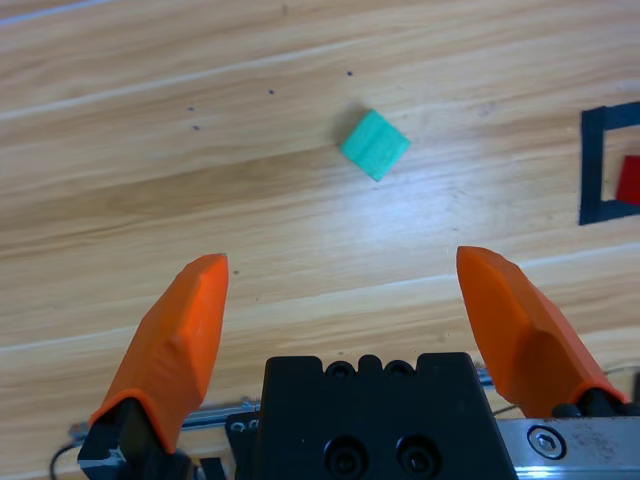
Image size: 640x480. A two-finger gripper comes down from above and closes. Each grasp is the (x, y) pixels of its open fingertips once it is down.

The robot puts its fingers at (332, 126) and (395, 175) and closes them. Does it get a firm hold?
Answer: Yes

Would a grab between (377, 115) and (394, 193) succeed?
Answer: No

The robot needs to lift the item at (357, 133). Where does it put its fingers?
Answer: [[342, 117], [398, 167]]

